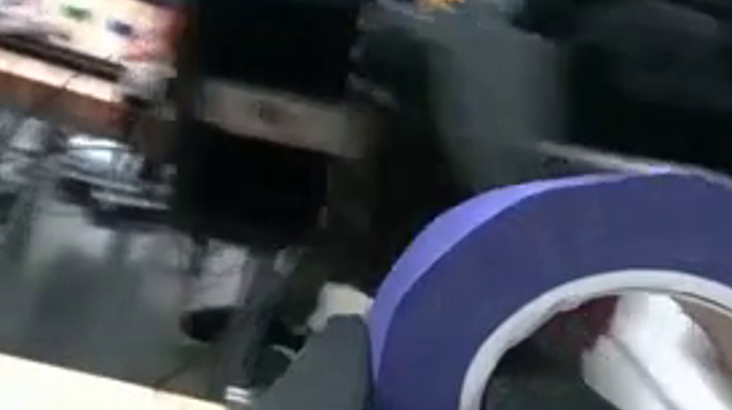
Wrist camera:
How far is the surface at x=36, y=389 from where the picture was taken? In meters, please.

0.690 meters.

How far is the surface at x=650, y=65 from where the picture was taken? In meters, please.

0.173 meters.

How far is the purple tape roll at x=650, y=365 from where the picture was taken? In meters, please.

0.102 meters.

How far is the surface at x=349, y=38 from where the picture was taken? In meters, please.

0.168 meters.

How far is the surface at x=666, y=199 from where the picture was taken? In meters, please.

0.088 meters.

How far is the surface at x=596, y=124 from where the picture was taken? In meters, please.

0.176 meters.

